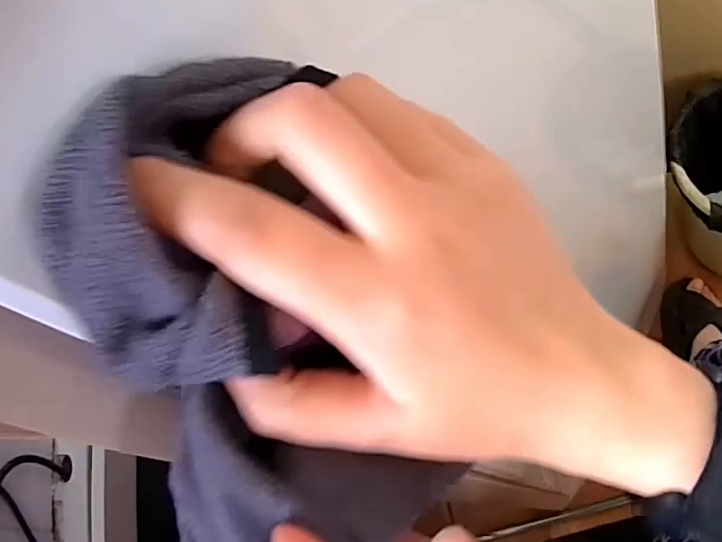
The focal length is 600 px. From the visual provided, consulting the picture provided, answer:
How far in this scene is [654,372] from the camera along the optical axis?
15.7 cm

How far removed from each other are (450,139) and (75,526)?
1.496 feet

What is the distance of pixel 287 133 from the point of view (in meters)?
0.127

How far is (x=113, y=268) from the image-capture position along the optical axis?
0.370 feet

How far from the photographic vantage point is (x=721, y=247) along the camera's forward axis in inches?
37.03

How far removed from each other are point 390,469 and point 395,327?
58 millimetres

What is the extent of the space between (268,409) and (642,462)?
0.108m

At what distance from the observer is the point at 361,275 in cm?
12.6

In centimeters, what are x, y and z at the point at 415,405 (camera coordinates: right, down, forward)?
(1.3, 3.2, 13.9)

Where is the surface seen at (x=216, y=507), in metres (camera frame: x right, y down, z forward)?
(-0.039, 0.058, 0.141)

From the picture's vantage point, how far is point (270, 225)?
0.413 ft

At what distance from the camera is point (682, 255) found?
3.303 ft

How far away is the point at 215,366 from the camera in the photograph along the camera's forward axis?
0.124 metres

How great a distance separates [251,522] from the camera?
0.139m

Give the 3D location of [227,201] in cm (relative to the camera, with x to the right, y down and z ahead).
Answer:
(-2.9, -1.5, 12.5)
